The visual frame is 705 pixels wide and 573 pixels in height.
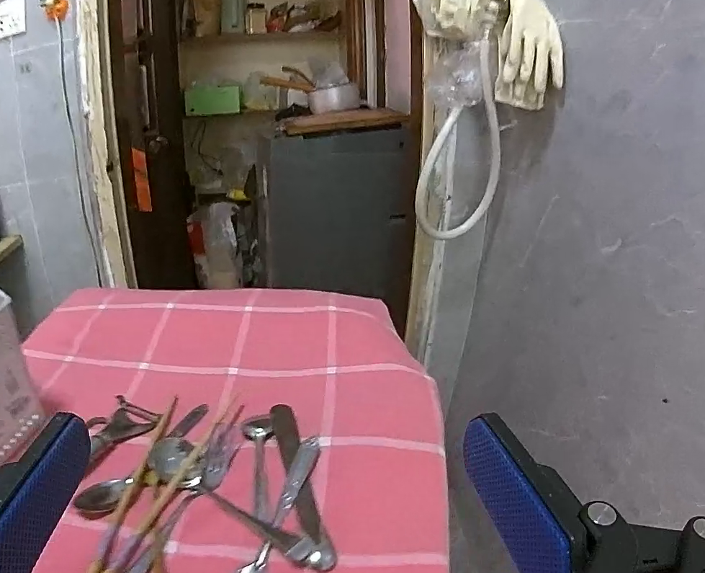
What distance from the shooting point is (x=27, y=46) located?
0.63 meters

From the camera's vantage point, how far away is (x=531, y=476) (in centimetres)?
8.2

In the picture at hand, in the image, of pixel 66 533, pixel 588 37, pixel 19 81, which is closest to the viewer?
pixel 66 533

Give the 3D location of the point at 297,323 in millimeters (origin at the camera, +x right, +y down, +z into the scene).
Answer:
(-64, 44, 517)

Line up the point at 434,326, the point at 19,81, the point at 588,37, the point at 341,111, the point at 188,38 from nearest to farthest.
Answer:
the point at 588,37
the point at 19,81
the point at 434,326
the point at 341,111
the point at 188,38

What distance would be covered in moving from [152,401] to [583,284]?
625mm

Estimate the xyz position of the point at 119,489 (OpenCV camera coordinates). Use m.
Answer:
(-0.178, 0.163, 0.290)

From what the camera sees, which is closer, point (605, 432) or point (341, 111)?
point (605, 432)

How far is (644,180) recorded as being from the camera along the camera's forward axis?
0.48m

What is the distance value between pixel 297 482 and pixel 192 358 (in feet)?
0.70

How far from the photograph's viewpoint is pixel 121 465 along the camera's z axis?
12.59 inches

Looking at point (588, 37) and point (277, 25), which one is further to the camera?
point (277, 25)

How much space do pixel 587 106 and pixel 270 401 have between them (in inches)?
24.03

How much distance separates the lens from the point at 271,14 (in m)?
1.80

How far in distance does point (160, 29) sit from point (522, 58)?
137.8cm

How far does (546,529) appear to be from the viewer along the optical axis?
0.07m

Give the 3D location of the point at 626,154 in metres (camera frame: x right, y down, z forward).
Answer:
(0.387, -0.177, 0.510)

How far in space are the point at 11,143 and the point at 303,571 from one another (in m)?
0.97

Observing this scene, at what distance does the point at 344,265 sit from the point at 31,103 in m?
0.99

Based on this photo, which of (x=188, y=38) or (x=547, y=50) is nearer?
(x=547, y=50)

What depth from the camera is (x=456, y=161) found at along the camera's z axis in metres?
0.90

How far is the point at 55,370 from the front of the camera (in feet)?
1.38

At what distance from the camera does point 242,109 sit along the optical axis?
1877 millimetres
